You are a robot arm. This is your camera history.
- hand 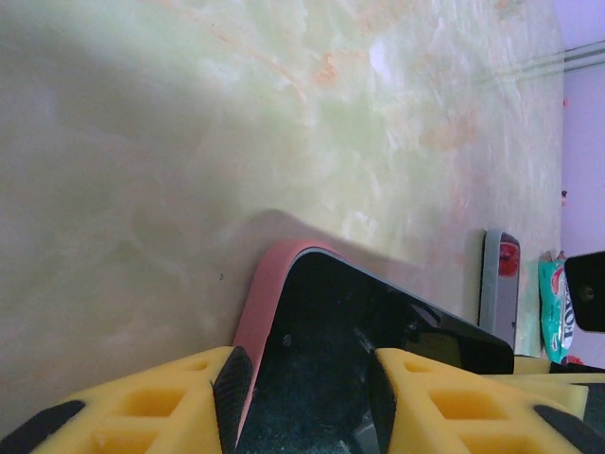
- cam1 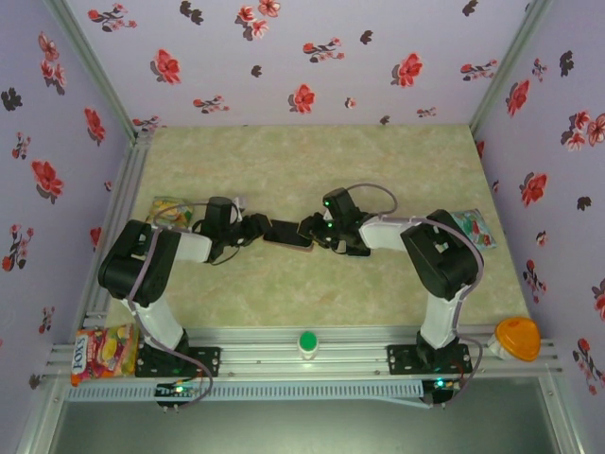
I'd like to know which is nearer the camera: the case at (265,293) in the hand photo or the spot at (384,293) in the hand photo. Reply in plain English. Between the case at (265,293) in the hand photo and the spot at (384,293) in the hand photo, the lens is nearest to the case at (265,293) in the hand photo.
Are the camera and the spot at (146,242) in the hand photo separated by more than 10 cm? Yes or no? no
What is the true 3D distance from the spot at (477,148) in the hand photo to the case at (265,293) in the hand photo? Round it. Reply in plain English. Straight-line distance, the spot at (477,148) in the hand photo to the case at (265,293) in the hand photo: 23 cm.
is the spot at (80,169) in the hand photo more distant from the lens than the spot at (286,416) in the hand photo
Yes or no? no
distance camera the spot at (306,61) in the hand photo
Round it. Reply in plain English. The depth at the spot at (306,61) in the hand photo is 13 cm.
